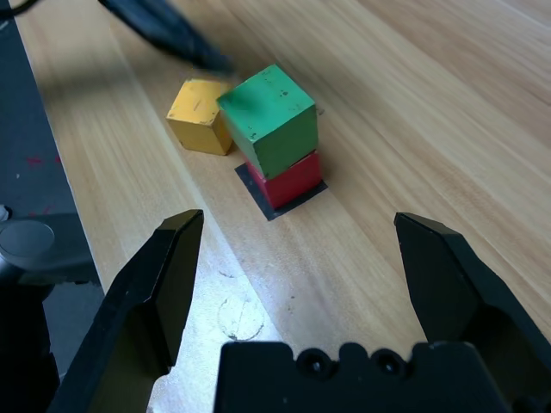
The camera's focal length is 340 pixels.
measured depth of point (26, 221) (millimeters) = 408
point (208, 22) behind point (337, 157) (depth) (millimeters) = 98
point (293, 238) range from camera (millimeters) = 228
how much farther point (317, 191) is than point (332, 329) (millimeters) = 43
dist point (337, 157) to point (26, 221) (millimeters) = 383
